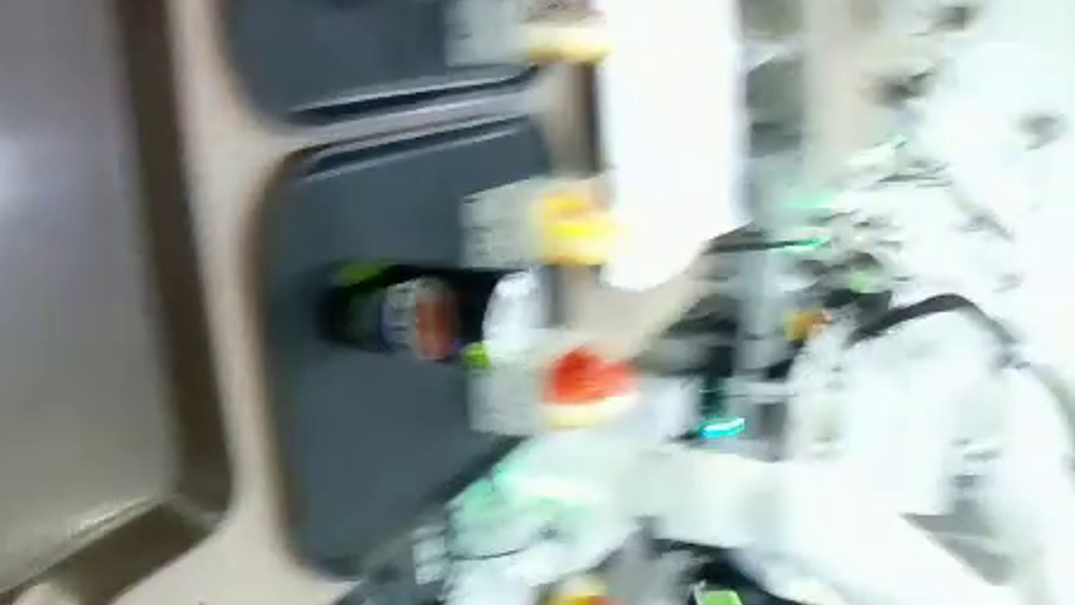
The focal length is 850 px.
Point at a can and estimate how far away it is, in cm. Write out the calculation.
Location: (433, 315)
Endpoints: (432, 360), (436, 268)
Size in pixels = √((436 − 432)² + (360 − 268)²) = 92 px
Real size ≈ 4.9 cm
Depth = focal length × real size / size in pixels = 850 × 4.9 / 92 = 45.3 cm
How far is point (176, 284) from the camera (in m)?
0.38
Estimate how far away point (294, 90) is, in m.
0.43
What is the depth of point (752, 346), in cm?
271.5
